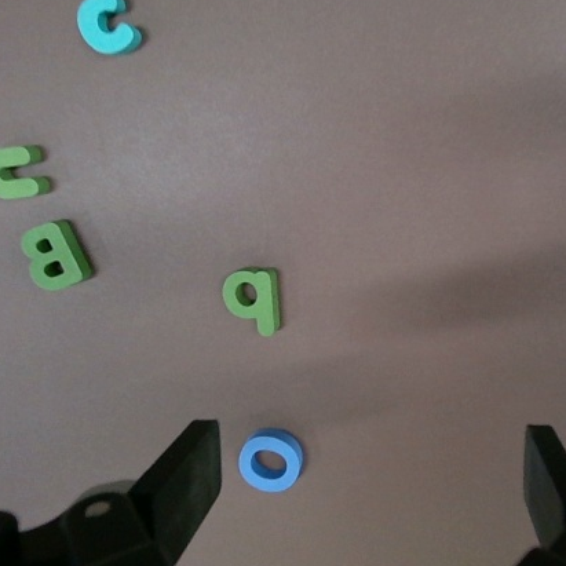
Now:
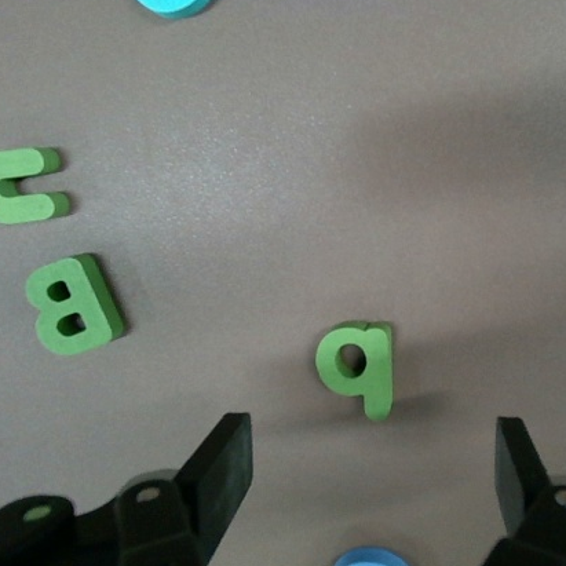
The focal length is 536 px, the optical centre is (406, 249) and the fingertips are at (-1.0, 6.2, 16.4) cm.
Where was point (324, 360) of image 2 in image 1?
[228, 293]
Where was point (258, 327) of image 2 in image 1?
[184, 271]
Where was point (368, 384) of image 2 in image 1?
[259, 311]
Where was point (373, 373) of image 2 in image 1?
[262, 302]
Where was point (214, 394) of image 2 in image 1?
[155, 319]
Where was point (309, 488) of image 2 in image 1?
[223, 382]
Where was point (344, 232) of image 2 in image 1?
[241, 205]
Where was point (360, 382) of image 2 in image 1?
[253, 309]
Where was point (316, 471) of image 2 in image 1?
[228, 371]
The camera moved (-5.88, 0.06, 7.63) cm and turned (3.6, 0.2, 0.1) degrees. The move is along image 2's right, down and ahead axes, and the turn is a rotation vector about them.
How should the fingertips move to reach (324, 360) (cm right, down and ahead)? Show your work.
In image 1: (228, 293)
Lens distortion: small
Without the rotation = (228, 293) rotated by (-3.6, -0.2, -0.1) degrees = (225, 328)
Shift in x = 225 - 324 = -99 px
Pixels from centre = 225 - 406 = -181 px
Depth = (focal length * move right - pixels from centre * move ahead) / shift = (536 * (-5.88) - (-181) * 7.63) / (-99) = (-3151.68 - (-1381.03)) / (-99) = -1770.65 / (-99) = 17.9 cm
Right of the camera = (x - centre x) * depth / focal length = (324 - 406) * 17.9 / 536 = -2.7 cm
Down from the camera = (y - centre y) * depth / focal length = (360 - 249) * 17.9 / 536 = 3.7 cm
From the fingertips = (right, down, depth) - fingertips = (-2.7, 3.7, 17.9) - (-1.0, 6.2, 16.4) = (-1.7, -2.5, 1.5) cm
Between the fingers? no
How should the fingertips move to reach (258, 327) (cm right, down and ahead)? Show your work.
In image 1: (184, 271)
Lens distortion: small
Without the rotation = (184, 271) rotated by (-3.6, -0.2, -0.1) degrees = (181, 305)
Shift in x = 181 - 258 = -77 px
Pixels from centre = 181 - 406 = -225 px
Depth = (focal length * move right - pixels from centre * move ahead) / shift = (536 * (-5.88) - (-225) * 7.63) / (-77) = (-3151.68 - (-1716.75)) / (-77) = -1434.93 / (-77) = 18.6 cm
Right of the camera = (x - centre x) * depth / focal length = (258 - 406) * 18.6 / 536 = -5.1 cm
Down from the camera = (y - centre y) * depth / focal length = (327 - 249) * 18.6 / 536 = 2.7 cm
From the fingertips = (right, down, depth) - fingertips = (-5.1, 2.7, 18.6) - (-1.0, 6.2, 16.4) = (-4.1, -3.5, 2.2) cm
Between the fingers? no
